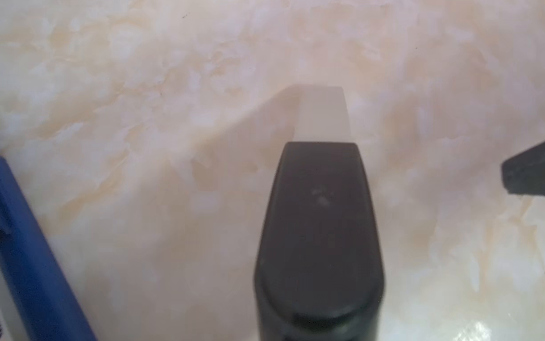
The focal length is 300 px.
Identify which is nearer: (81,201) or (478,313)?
(478,313)

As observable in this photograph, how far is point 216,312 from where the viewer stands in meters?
0.17

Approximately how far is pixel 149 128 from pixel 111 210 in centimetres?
5.0

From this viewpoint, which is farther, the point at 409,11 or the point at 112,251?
the point at 409,11

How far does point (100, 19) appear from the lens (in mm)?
229

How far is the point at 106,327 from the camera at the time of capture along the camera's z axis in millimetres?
170

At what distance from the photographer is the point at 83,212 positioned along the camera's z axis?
0.19m

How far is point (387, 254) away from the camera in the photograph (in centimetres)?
17.4

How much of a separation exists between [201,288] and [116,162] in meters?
0.09

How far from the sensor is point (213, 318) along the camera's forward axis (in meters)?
0.17

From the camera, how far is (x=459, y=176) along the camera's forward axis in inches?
7.33

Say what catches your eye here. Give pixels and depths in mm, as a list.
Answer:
- pale grey strip (322, 113): 200 mm

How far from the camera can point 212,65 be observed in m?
0.22

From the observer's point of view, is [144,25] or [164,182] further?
[144,25]

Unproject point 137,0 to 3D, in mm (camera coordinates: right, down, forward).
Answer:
(-97, -117, 234)

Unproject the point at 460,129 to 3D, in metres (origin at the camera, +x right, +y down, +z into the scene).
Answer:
(0.135, -0.027, 0.196)

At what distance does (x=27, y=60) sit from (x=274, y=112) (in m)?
0.16

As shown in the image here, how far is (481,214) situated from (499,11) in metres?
0.17
